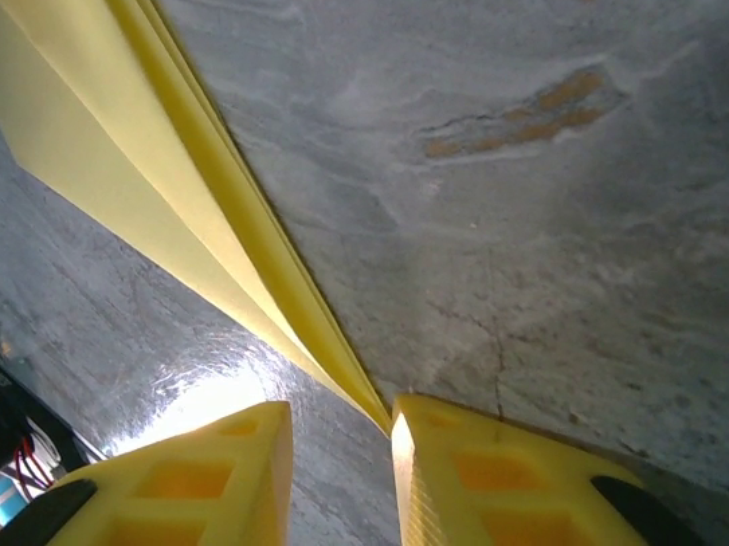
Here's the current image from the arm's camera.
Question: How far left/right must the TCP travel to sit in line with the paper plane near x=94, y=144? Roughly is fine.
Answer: left: 0.06 m

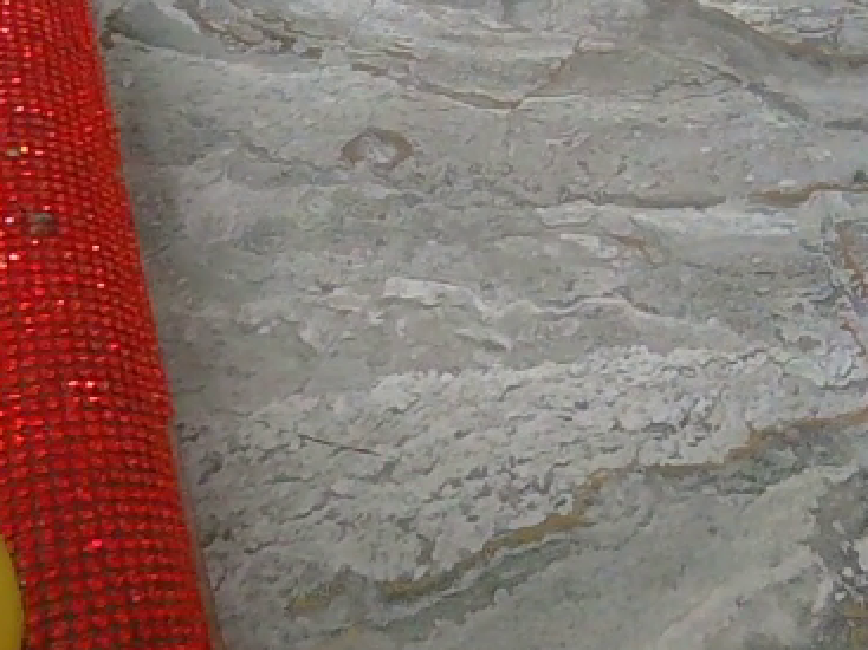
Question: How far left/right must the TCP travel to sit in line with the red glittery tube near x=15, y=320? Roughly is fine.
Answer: left: 0.07 m

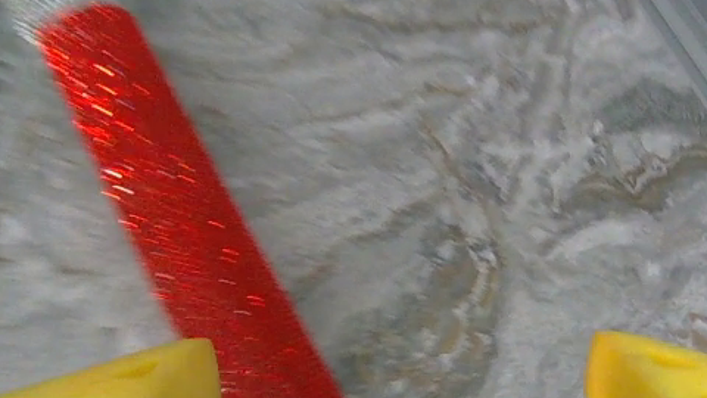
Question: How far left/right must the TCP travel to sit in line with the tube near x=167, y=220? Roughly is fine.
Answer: left: 0.08 m

